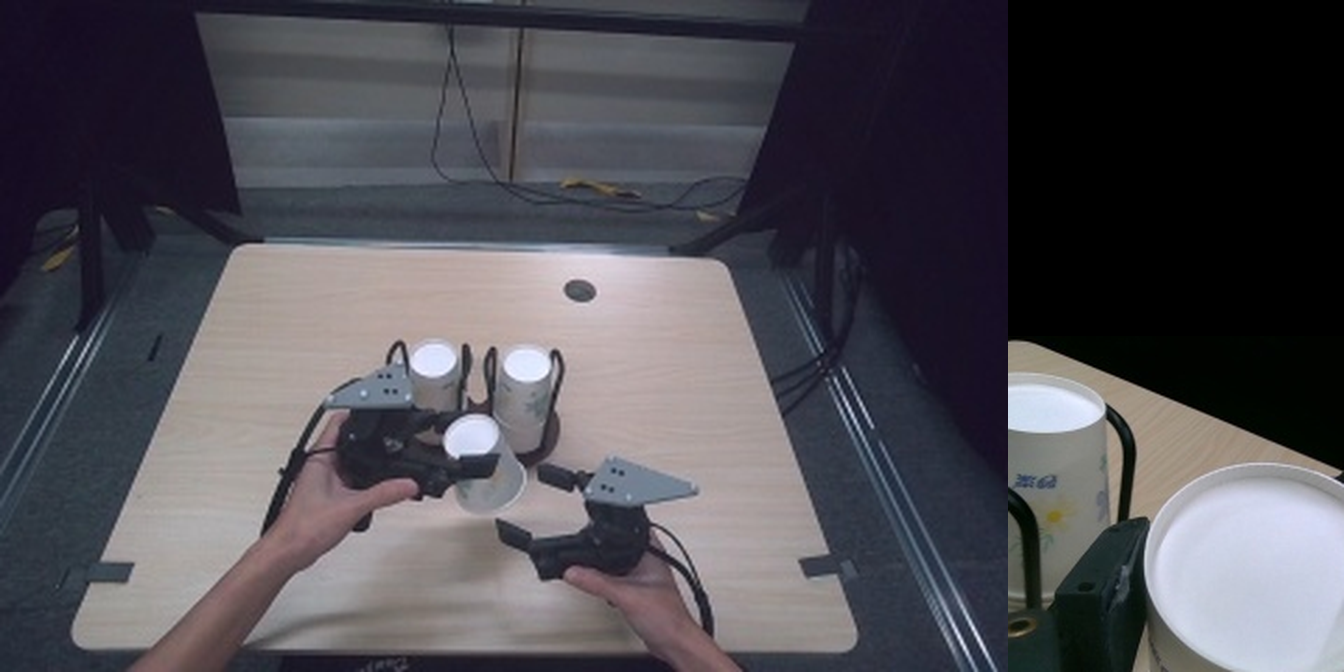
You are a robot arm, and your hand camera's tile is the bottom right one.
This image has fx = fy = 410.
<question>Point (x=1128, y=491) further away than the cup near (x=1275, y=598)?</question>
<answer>yes</answer>
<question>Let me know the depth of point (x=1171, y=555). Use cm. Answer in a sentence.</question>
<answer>In camera coordinates, point (x=1171, y=555) has a depth of 8.2 centimeters.</answer>
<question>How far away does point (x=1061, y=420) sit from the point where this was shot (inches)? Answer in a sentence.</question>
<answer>The distance between the lens and point (x=1061, y=420) is 6.5 inches.</answer>
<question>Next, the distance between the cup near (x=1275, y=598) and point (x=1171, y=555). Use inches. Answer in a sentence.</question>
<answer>The distance of the cup near (x=1275, y=598) from point (x=1171, y=555) is about 0.9 inches.</answer>
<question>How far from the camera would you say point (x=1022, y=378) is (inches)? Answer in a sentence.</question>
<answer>In this image, the depth of point (x=1022, y=378) is roughly 7.4 inches.</answer>
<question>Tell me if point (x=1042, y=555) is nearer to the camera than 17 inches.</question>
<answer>yes</answer>
